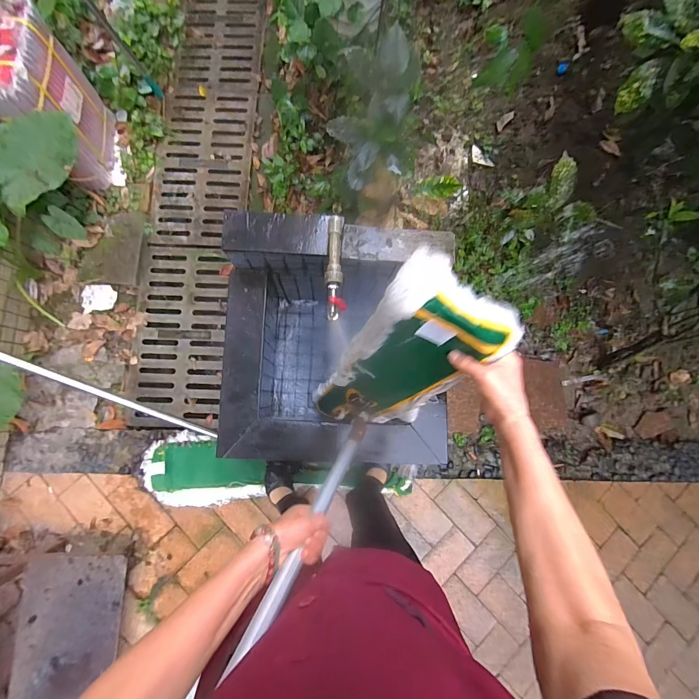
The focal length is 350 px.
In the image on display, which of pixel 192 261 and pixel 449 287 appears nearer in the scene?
pixel 449 287

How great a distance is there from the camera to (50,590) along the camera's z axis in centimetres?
96.3

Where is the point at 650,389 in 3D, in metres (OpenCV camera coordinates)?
(1.228, 0.162, 1.408)

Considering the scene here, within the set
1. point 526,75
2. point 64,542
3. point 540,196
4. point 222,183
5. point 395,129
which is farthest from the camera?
point 526,75

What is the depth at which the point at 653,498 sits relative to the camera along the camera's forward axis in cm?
134.3

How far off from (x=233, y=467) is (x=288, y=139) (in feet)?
4.023

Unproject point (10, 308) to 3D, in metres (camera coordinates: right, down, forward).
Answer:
(-1.114, -0.134, 1.135)

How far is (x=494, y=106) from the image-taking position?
149.0 centimetres

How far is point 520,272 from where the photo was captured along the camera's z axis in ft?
4.605

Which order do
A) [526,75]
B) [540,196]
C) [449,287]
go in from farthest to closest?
[526,75], [540,196], [449,287]

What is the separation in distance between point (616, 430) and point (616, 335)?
0.383m

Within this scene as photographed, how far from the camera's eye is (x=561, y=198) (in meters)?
0.958

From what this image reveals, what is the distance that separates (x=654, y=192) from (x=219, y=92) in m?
1.870

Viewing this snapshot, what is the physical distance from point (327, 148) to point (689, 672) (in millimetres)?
2386

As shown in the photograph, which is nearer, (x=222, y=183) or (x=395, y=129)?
(x=395, y=129)

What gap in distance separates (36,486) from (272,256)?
3.698ft

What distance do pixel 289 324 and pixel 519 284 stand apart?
0.945 m

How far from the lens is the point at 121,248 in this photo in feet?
4.206

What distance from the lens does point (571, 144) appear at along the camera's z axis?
4.902 feet

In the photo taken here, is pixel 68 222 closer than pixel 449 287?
No

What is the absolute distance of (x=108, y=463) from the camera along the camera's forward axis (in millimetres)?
1180

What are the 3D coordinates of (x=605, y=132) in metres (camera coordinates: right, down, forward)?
(1.075, -0.912, 1.452)

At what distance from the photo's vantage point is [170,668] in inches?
12.51
